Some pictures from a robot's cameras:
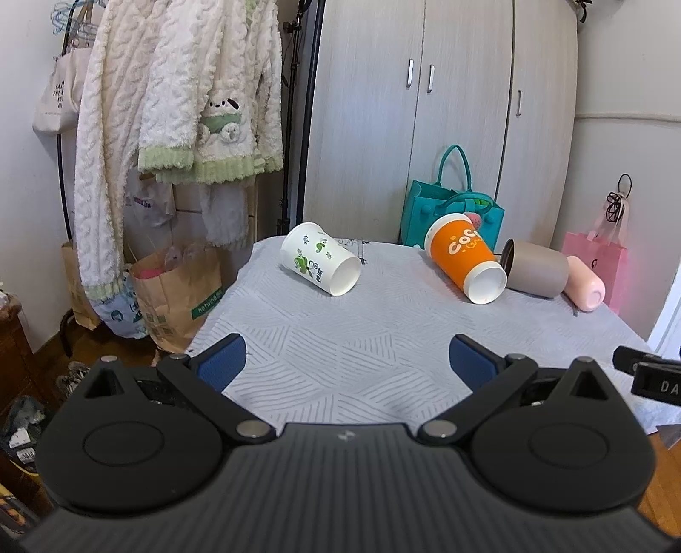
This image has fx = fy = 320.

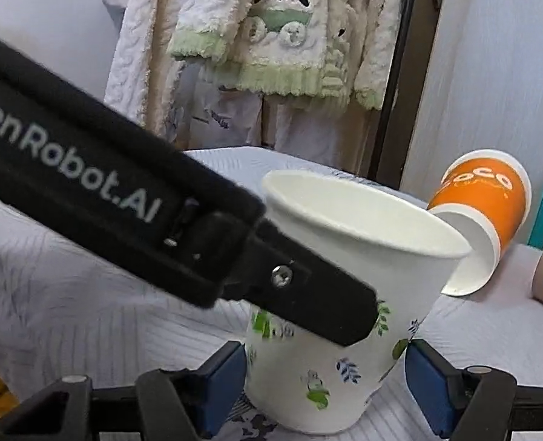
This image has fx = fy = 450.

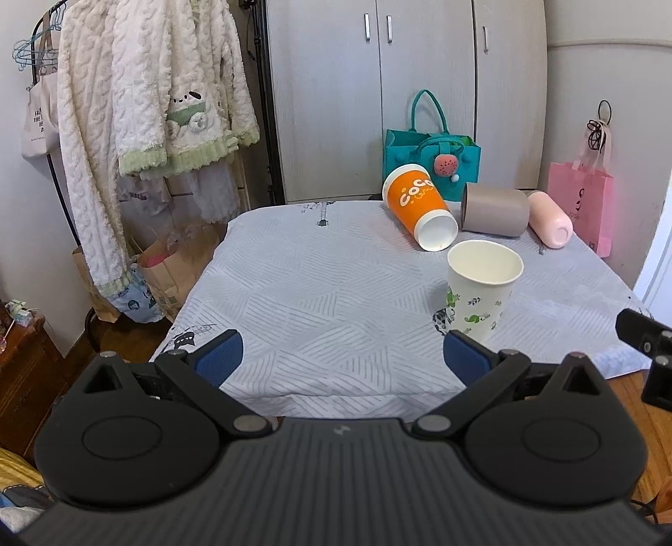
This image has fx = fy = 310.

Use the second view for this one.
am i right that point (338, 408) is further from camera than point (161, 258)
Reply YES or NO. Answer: YES
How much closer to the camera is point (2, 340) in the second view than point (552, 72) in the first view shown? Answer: 0.720 m
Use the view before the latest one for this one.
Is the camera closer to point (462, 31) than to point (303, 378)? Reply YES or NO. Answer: NO
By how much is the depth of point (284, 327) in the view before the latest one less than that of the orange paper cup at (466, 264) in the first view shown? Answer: 0.267 m
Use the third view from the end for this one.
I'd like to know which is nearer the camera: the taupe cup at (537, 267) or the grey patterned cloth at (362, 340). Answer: The grey patterned cloth
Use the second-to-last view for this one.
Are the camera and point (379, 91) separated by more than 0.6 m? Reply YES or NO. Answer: YES
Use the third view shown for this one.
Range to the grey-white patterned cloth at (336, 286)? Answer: 0.358 m
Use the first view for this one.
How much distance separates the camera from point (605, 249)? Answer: 0.781 m
